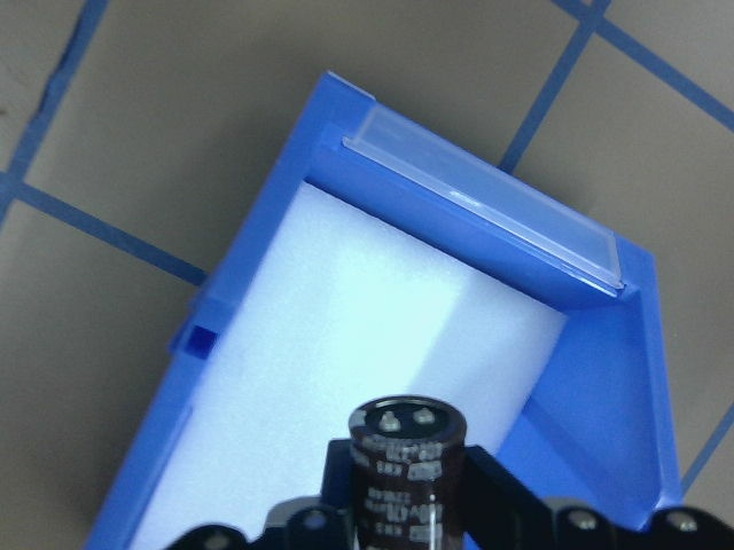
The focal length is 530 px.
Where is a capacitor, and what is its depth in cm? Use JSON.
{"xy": [406, 435], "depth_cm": 13.7}
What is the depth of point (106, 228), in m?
0.314
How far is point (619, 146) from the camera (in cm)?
34.1
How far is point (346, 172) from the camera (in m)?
0.269
